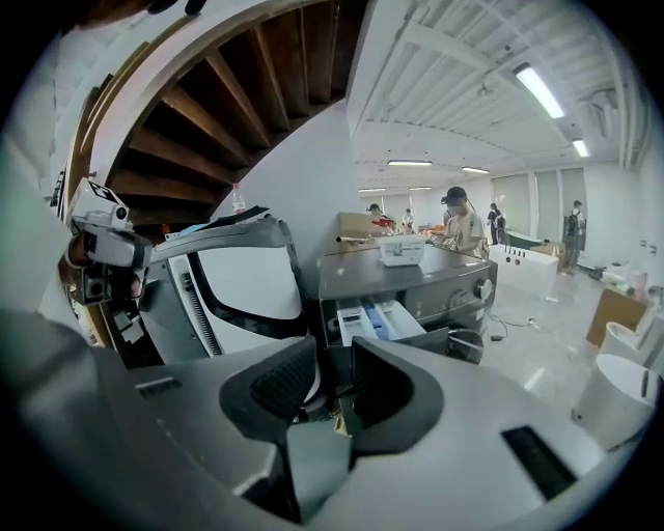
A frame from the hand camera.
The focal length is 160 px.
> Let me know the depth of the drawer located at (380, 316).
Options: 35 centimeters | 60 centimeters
35 centimeters
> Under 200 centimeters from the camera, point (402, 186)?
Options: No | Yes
No
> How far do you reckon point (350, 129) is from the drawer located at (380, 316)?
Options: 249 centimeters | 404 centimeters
249 centimeters
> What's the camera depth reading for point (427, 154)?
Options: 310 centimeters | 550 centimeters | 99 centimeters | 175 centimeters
310 centimeters
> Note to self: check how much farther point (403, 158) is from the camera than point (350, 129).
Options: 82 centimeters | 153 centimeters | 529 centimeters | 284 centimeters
153 centimeters
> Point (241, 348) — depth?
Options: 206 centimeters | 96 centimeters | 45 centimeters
45 centimeters
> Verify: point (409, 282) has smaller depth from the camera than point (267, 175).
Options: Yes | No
Yes
